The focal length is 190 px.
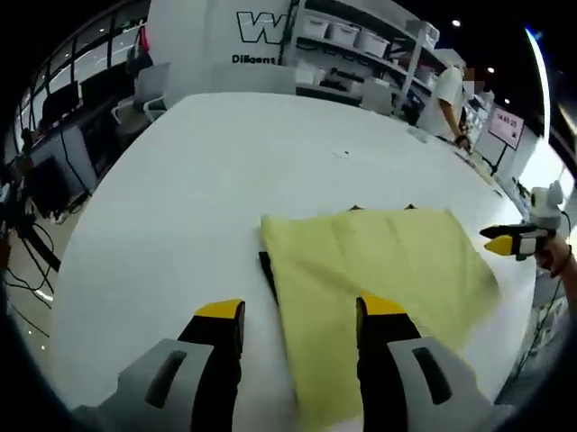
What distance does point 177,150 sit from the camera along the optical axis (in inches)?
11.50

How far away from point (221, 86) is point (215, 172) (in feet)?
2.511

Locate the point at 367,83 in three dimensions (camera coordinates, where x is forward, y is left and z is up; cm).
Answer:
(167.3, -85.0, 151.5)

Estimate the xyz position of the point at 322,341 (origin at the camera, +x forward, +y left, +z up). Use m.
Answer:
(0.128, -0.024, -0.101)

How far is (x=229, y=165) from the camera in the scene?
0.911 ft

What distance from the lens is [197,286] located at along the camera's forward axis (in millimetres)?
146

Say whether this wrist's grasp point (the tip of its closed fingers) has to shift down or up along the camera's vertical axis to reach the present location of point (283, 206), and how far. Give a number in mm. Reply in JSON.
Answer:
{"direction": "up", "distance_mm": 62}

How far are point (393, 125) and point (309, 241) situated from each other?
87.5 cm

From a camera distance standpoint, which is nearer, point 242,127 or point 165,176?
point 165,176

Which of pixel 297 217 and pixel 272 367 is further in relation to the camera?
pixel 297 217

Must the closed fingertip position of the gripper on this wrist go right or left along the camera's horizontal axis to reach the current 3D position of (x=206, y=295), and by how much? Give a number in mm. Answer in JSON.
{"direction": "left", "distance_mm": 72}

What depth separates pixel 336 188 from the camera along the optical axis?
27.9 cm

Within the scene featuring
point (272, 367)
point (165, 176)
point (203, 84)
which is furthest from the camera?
point (203, 84)

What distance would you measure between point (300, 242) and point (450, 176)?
62.4 centimetres

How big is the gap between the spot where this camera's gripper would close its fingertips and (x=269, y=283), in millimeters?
43

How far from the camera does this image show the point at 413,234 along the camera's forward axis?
234mm

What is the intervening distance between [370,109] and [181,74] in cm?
224.8

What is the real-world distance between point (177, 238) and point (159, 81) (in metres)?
1.916

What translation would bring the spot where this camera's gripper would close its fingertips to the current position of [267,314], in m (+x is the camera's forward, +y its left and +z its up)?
(0.018, 0.018, -0.031)

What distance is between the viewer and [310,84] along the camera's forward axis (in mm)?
1605

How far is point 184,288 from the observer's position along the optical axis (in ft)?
0.463

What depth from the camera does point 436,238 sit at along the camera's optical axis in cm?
23.8

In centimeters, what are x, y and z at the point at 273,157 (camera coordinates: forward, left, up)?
(31.1, 3.2, 9.8)

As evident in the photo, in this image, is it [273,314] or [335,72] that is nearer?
[273,314]

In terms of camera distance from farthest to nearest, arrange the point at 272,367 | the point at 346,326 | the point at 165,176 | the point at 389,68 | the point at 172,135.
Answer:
1. the point at 389,68
2. the point at 172,135
3. the point at 165,176
4. the point at 346,326
5. the point at 272,367

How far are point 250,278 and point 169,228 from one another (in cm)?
10.9

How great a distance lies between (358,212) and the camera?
24.3 centimetres
